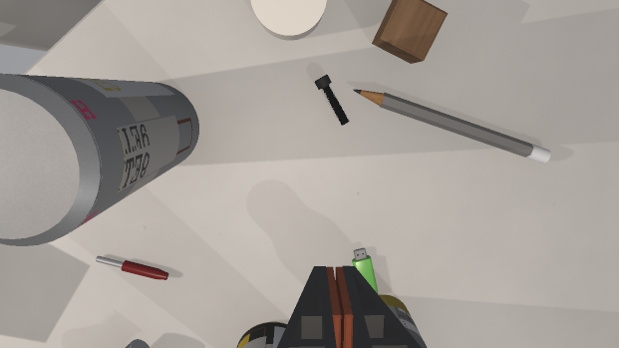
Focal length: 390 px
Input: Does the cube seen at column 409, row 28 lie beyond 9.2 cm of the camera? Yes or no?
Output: yes
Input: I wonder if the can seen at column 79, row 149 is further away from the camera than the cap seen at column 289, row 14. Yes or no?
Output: no
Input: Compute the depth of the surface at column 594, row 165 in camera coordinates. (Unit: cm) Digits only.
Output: 26.0
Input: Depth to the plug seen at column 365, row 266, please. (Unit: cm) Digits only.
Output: 26.3
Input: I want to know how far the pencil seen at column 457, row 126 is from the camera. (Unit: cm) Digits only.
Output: 24.2
